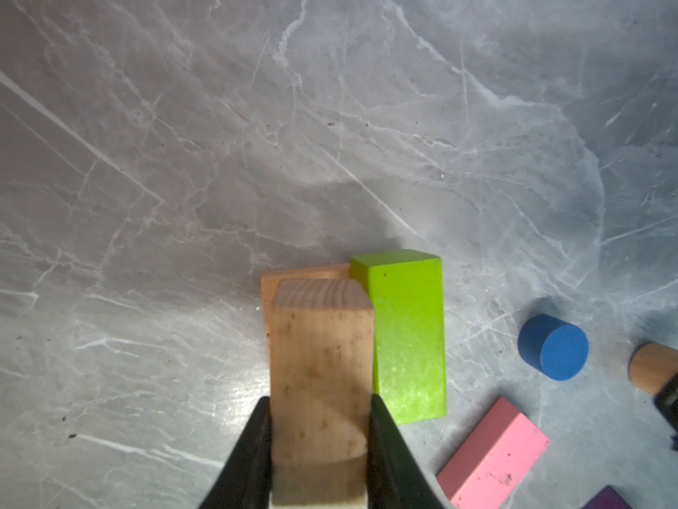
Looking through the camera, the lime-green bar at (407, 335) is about 11.2 cm away.
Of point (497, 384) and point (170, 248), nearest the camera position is point (170, 248).
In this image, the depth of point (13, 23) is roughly 10.7 cm.
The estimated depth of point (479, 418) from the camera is 17.7 cm.
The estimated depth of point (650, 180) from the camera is 18.0 cm.
